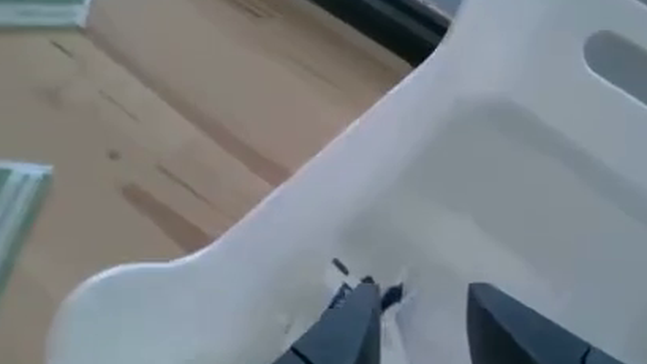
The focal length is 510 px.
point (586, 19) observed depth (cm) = 17.5
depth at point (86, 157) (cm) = 23.1
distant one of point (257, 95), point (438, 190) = point (257, 95)
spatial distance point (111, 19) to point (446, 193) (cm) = 19.0
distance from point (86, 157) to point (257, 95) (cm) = 7.8
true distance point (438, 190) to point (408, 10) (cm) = 10.1
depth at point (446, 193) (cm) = 21.2
